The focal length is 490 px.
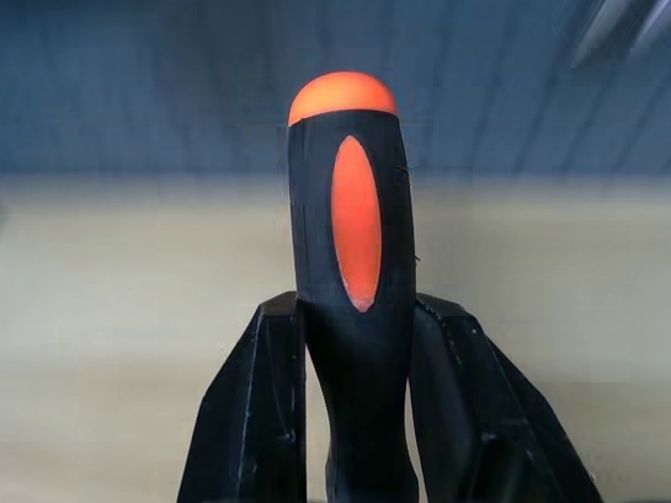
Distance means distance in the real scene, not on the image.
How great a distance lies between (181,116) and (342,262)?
18.4 cm

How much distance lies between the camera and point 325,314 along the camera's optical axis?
9.1 cm

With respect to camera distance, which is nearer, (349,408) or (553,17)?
(349,408)

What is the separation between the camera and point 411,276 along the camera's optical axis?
9.3cm

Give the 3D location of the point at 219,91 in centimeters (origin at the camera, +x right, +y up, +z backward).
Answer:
(-5.4, 7.5, -22.7)

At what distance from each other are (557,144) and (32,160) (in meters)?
0.28

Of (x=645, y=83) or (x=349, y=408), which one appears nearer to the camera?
(x=349, y=408)

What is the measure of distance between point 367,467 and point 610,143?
21.6 centimetres

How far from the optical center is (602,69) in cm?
20.8

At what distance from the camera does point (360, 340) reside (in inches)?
3.51

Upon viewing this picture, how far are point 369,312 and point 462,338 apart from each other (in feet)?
0.06

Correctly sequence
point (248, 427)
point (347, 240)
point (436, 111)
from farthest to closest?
1. point (436, 111)
2. point (347, 240)
3. point (248, 427)

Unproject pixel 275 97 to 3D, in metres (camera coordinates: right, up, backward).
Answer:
(-0.028, 0.072, -0.229)

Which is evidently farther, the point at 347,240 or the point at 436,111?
the point at 436,111

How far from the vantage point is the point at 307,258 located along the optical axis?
0.09m

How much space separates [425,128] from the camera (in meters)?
0.24

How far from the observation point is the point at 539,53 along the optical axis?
204 mm

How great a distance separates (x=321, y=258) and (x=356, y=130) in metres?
0.02

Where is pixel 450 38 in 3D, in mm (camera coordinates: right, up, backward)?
(46, 86, -201)

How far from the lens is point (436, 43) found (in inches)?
8.01

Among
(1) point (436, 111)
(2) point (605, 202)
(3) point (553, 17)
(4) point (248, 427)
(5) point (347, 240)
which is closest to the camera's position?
(4) point (248, 427)

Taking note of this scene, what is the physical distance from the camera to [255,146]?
255mm

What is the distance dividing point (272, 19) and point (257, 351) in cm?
16.4
